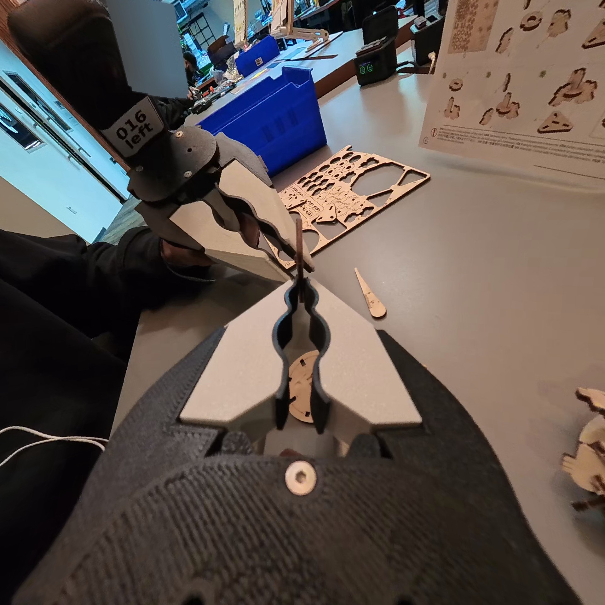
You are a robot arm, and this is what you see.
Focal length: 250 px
**how much behind pixel 232,335 is pixel 37,256
Give it in millimeters. Format: JSON**
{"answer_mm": 196}

**How far does the camera sit from pixel 179,122 in millimeters? Format: JSON**
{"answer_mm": 1510}

**distance camera pixel 63,193
Give it in millimeters. Format: JSON**
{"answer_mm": 3460}

**distance camera pixel 567,274
Give it in millimeters. Format: JSON**
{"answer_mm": 159}

**Please report the distance between the lens and pixel 496,118. Give it in millimeters. Format: JSON**
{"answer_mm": 218}

**Please determine how far apart pixel 63,193 and pixel 179,122 are. Give it in millimeters. Format: JSON**
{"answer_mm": 3213}

**I'd like the distance from the camera to pixel 577,276. Give it in millimeters. Format: JSON**
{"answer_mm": 156}

**Can you estimate how far pixel 232,335 is from pixel 567,274 in millimeters? Format: JSON**
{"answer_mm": 204}

